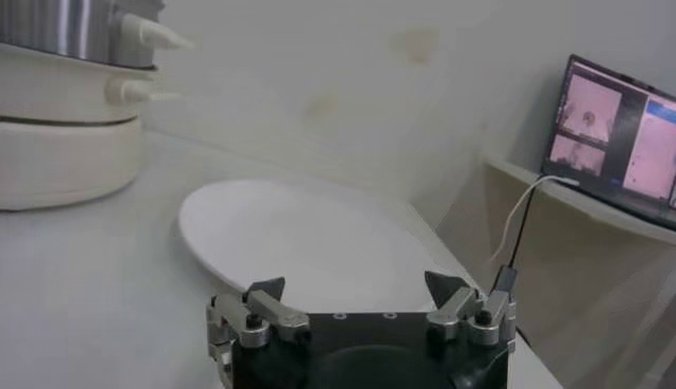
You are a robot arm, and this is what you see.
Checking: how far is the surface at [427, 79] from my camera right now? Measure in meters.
~0.744 meters
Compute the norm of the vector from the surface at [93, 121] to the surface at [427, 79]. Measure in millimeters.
~616 millimeters
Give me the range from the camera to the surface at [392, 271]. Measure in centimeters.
~43.4 centimeters
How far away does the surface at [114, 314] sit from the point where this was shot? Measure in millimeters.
~252 millimeters
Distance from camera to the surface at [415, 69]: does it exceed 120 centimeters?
no
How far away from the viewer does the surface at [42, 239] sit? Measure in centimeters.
~30.3 centimeters
